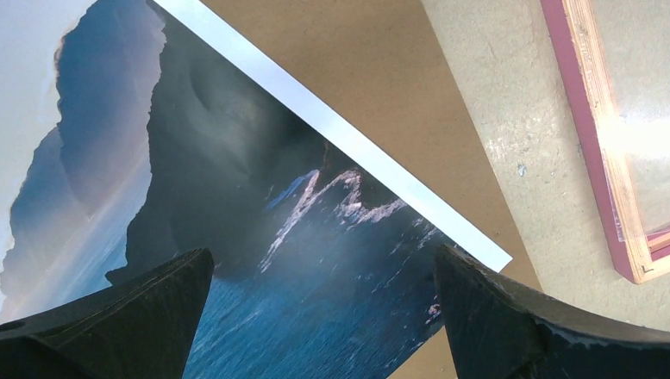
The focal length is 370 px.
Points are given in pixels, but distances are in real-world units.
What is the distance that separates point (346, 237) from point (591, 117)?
0.556 feet

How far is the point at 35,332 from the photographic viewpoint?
67mm

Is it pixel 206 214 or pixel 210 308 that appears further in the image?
pixel 210 308

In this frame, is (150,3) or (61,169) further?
(61,169)

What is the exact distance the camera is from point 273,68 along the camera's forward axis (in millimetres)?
219

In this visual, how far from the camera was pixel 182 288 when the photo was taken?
11.9 cm

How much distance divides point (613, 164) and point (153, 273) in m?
0.259

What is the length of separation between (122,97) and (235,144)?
70 millimetres

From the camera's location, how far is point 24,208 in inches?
9.49

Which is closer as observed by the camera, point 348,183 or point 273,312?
point 348,183

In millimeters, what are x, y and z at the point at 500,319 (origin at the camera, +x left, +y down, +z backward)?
(-40, 31, -88)

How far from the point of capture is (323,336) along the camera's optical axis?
0.927ft

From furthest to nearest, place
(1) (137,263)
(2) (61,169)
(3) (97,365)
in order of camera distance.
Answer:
(1) (137,263) → (2) (61,169) → (3) (97,365)

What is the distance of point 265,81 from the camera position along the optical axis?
0.724 feet

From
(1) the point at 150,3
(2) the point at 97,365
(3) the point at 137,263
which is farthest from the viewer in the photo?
(3) the point at 137,263

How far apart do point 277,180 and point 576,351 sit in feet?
0.655

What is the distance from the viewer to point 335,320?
278 millimetres

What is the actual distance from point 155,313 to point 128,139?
0.162 meters

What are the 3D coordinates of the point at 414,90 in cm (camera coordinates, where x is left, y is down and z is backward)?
(-4.9, -6.1, -22.6)

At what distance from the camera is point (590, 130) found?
22.5 centimetres

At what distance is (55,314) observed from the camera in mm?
83

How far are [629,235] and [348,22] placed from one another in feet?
0.759

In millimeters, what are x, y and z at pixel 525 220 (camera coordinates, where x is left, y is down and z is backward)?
(-137, 23, -262)
